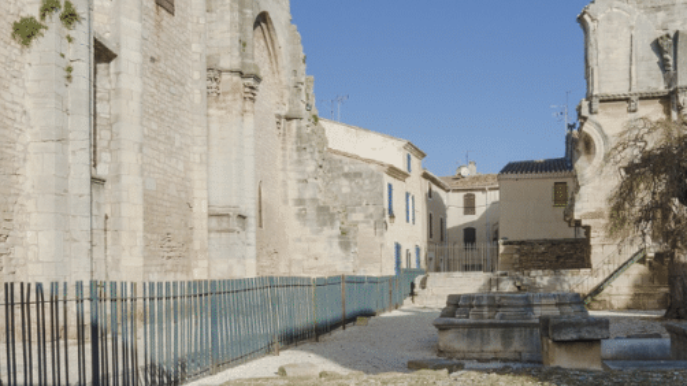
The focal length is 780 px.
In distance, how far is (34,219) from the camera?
13068 mm

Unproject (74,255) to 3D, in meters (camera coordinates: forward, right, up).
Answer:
(13.26, -4.31, -0.98)

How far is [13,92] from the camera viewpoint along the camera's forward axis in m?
13.0

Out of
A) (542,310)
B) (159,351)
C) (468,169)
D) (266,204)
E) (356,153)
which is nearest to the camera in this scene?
(159,351)

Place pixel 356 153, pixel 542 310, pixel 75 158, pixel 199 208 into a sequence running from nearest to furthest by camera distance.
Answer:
pixel 542 310 < pixel 75 158 < pixel 199 208 < pixel 356 153

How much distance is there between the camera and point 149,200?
16.9 m

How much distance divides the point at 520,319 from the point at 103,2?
10520 mm

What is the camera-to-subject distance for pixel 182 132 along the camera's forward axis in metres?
19.0

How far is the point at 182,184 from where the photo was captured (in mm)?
18994

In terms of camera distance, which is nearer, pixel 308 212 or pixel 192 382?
pixel 192 382

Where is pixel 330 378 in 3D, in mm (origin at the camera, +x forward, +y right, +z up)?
(7866, -106, -1803)

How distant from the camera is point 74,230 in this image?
13338 millimetres

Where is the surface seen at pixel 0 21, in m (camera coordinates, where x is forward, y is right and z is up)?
(12.77, -5.39, 2.74)

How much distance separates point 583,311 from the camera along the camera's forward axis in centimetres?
1113

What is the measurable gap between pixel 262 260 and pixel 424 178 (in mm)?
20595

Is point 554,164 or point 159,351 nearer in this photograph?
point 159,351

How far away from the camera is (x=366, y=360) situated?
1092cm

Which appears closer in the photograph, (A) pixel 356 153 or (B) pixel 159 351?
(B) pixel 159 351

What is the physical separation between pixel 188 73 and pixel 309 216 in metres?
7.32

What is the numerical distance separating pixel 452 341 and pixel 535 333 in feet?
3.82

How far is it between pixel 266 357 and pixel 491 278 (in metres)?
12.7

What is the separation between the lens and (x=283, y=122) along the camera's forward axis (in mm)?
25208

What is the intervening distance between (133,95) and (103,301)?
9.04 m
